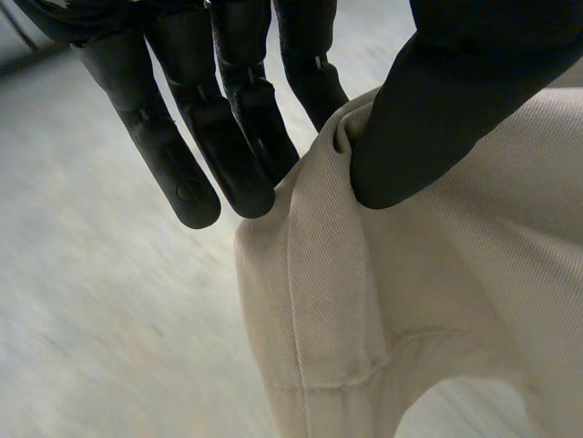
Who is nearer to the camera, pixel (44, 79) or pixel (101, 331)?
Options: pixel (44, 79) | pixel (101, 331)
pixel (101, 331)
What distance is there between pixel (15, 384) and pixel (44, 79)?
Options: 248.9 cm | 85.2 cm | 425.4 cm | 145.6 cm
85.2 cm
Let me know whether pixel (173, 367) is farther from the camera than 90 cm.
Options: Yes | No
No
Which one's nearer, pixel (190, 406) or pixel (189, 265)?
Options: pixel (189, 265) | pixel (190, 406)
pixel (190, 406)
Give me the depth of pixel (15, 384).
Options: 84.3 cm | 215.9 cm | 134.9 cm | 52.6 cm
52.6 cm
